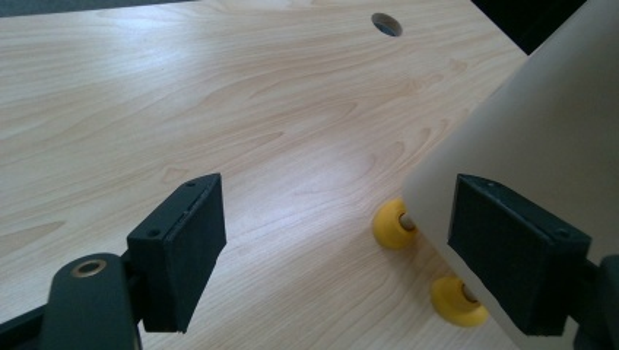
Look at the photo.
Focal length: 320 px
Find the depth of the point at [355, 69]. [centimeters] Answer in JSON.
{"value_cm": 37.2}
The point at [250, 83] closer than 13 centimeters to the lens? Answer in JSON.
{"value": false}
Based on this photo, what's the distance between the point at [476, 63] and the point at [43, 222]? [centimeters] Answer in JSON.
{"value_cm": 53.6}
